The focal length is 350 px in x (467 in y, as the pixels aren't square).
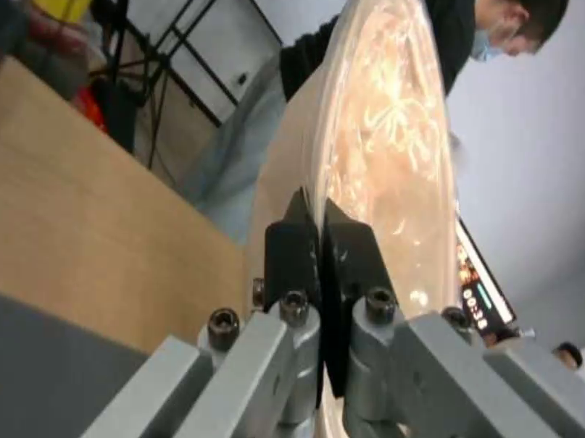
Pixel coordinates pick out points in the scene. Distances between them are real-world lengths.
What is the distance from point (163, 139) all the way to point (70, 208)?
1944mm

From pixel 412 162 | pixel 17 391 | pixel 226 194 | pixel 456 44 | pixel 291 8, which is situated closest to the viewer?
pixel 412 162

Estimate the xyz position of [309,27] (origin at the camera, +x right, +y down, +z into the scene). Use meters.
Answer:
(0.128, -1.077, 2.645)

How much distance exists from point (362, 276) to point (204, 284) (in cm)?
51.9

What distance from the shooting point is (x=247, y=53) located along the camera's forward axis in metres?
3.064

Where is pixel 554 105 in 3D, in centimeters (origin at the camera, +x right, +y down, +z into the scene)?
(237.3, -77.4, 323.9)

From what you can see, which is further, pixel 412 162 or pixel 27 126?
pixel 27 126

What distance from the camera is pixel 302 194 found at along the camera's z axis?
0.470ft

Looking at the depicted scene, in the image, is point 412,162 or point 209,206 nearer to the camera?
point 412,162

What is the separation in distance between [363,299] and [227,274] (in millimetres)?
594

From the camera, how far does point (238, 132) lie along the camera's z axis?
127.8 centimetres

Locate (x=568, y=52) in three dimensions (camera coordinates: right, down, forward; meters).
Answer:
(2.301, -1.044, 2.987)

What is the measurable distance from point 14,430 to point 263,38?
119.87 inches

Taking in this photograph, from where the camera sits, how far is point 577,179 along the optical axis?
143.29 inches

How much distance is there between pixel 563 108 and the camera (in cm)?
326.7

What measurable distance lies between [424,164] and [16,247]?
0.391m

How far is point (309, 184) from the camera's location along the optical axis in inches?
5.45

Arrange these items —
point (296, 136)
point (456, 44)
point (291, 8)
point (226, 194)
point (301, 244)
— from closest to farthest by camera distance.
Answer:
1. point (301, 244)
2. point (296, 136)
3. point (456, 44)
4. point (226, 194)
5. point (291, 8)

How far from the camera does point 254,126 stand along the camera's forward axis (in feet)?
4.010

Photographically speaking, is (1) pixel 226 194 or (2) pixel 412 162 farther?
(1) pixel 226 194

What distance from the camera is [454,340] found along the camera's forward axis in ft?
0.260

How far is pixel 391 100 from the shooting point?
0.200 meters

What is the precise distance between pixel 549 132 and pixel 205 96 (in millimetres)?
3209
